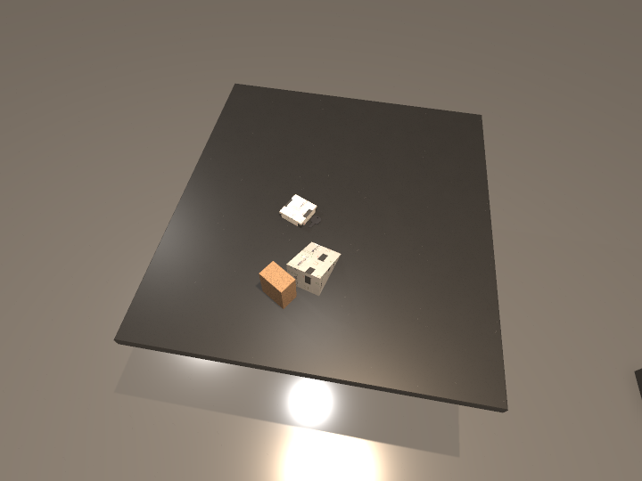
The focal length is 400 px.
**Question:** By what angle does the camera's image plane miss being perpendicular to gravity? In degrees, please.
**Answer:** 34 deg

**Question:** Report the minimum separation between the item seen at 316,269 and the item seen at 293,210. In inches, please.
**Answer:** 2 inches

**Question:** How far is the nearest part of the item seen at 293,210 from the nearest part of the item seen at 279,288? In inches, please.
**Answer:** 7 inches

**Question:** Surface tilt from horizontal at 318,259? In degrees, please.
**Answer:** 34 deg

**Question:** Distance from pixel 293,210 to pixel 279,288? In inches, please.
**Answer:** 11 inches

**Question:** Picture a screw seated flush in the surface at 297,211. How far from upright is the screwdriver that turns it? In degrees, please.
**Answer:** 0 deg

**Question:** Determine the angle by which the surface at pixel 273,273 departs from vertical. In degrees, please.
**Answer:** 90 deg

